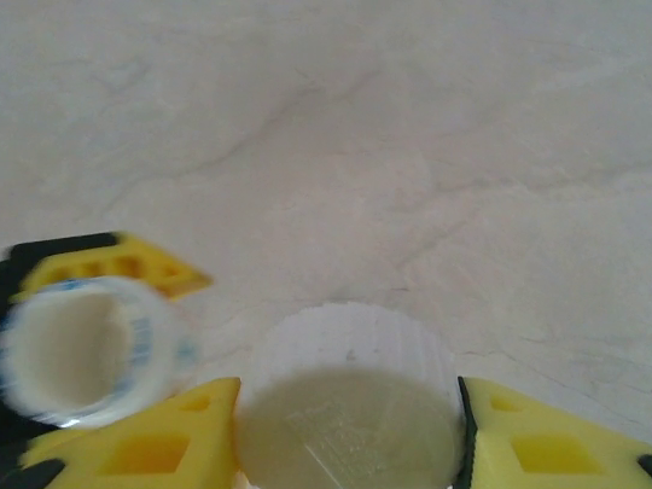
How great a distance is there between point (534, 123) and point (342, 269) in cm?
18.2

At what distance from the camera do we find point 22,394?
11.2 cm

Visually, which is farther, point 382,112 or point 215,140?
point 215,140

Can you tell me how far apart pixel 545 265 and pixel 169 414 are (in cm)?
29.9

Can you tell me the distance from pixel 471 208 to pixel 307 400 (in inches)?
11.60

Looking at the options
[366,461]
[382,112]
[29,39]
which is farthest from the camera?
[29,39]

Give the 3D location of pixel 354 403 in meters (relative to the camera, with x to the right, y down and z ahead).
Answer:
(0.004, 0.024, 0.073)

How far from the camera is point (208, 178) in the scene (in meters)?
0.46

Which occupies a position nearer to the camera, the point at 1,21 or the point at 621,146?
the point at 621,146

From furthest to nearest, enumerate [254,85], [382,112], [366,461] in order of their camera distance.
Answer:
1. [254,85]
2. [382,112]
3. [366,461]

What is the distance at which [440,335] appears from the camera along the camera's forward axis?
0.35 meters

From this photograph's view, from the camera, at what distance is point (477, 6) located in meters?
0.34

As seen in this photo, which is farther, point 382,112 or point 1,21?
point 1,21

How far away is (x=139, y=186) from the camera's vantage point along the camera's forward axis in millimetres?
501

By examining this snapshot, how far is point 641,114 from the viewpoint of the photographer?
0.29m

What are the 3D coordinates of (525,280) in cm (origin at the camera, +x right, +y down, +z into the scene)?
(13.9, 2.5, 32.6)

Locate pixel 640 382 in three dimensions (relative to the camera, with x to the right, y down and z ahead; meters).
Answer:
(0.199, 0.087, 0.295)

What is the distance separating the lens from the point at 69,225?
1.814 feet

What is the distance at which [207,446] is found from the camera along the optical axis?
69 mm

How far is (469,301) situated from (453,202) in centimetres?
7.4

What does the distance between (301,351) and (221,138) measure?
1.328 feet

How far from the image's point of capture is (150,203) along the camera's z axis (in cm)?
49.3

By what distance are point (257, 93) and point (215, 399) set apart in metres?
0.39
